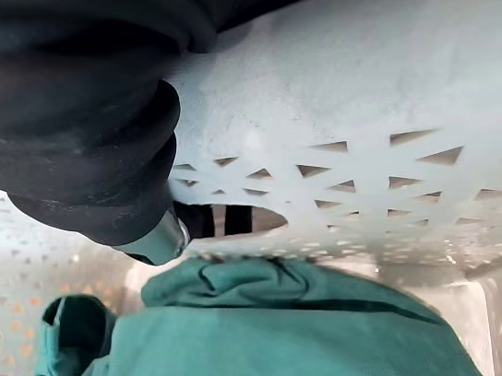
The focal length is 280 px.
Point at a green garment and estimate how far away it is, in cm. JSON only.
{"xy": [273, 359], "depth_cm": 12.4}
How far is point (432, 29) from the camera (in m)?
0.051
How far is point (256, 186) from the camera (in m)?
0.090
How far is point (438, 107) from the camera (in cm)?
6.5
